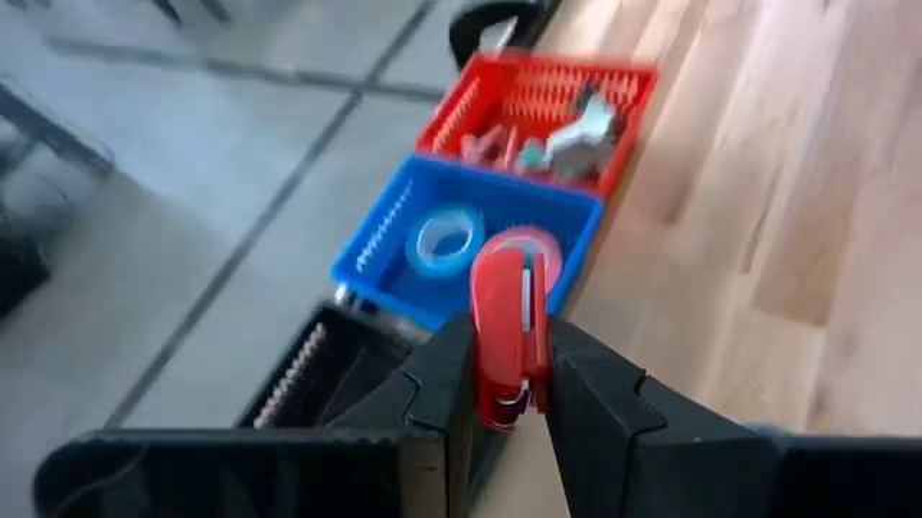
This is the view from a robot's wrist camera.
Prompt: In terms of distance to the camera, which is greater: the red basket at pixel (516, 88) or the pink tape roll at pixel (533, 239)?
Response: red basket

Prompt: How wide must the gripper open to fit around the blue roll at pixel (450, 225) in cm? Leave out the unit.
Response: 6

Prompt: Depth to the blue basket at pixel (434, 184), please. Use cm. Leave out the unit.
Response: 36

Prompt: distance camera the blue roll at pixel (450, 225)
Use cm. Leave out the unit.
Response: 35

